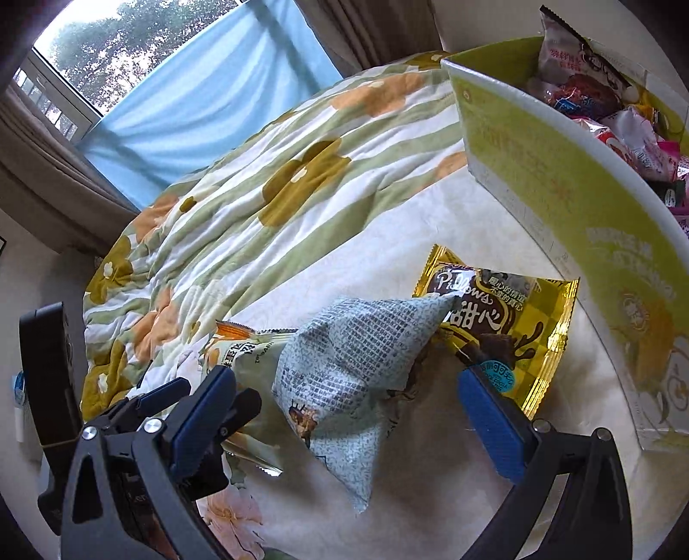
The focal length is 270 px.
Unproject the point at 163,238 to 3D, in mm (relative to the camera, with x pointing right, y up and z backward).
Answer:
(-649, 197, -768)

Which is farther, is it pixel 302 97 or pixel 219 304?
pixel 302 97

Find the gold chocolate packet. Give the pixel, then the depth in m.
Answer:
[504,319], 0.123 m

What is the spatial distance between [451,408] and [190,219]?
32.95 inches

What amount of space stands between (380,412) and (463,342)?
0.182 ft

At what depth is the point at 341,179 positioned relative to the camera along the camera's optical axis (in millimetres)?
528

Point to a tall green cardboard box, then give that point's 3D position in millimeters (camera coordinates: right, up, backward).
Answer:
[560,193], at (119, 55, -102)

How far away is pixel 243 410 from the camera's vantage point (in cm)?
13.0

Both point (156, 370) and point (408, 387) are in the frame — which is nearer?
point (408, 387)

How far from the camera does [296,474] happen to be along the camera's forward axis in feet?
0.568

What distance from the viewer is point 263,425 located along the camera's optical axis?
0.160 meters

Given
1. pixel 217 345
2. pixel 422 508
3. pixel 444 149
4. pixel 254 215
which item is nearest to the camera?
pixel 422 508

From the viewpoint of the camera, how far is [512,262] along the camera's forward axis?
0.173 meters

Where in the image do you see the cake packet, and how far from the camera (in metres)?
(246, 349), 0.171 metres

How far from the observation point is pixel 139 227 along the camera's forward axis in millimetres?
811

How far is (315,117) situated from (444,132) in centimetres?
39.7

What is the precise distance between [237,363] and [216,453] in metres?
0.078

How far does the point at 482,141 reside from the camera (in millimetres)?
151

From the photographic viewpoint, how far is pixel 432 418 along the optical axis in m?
0.155

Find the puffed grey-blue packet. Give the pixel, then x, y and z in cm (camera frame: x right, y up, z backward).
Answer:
[345, 353], at (0.0, -2.7, -11.9)

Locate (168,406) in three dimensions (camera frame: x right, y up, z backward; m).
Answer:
(-0.151, -0.096, -0.173)
